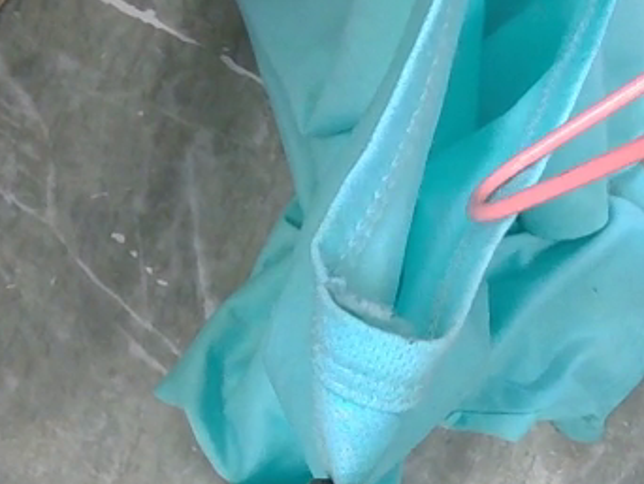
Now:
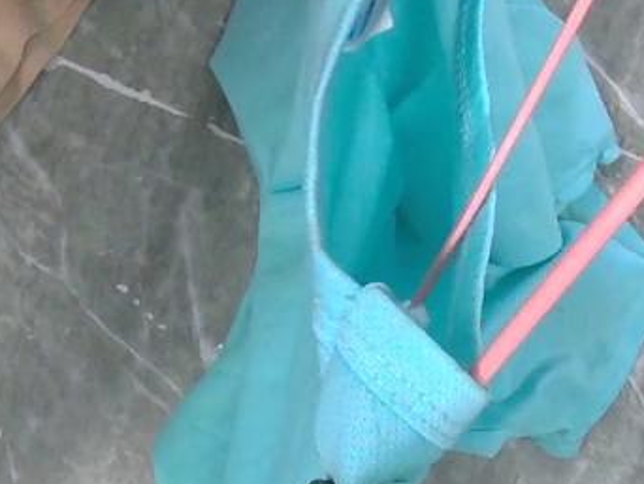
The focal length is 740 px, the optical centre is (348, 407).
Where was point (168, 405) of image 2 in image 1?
[167, 370]
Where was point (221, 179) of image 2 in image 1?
[234, 121]
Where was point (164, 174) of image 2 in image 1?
[170, 110]
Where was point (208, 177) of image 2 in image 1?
[219, 118]
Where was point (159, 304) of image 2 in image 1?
[159, 257]
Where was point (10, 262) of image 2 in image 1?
out of view
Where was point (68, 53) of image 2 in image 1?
out of view
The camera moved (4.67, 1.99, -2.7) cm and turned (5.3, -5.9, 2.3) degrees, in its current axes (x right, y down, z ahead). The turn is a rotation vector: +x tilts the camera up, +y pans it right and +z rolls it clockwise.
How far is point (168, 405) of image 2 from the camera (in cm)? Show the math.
In image 1: (167, 370)
Lens distortion: small
Corrected for the turn = (167, 370) rotated by (-5.3, 5.9, -2.3) degrees = (246, 444)
Parallax in x = 246 - 168 = 78 px
Pixels from centre = 246 - 348 = -102 px
Depth = (focal length × move right - pixels from centre × move ahead) / parallax = (740 × 4.67 - (-102) × (-2.7)) / 78 = (3455.8 - 275.4) / 78 = 3180.4 / 78 = 40.8 cm
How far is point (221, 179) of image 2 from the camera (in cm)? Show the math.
In image 1: (234, 121)
Lens distortion: small
Corrected for the turn = (234, 121) rotated by (-5.3, 5.9, -2.3) degrees = (304, 203)
Parallax in x = 304 - 221 = 83 px
Pixels from centre = 304 - 348 = -44 px
Depth = (focal length × move right - pixels from centre × move ahead) / parallax = (740 × 4.67 - (-44) × (-2.7)) / 83 = (3455.8 - 118.8) / 83 = 3337 / 83 = 40.2 cm
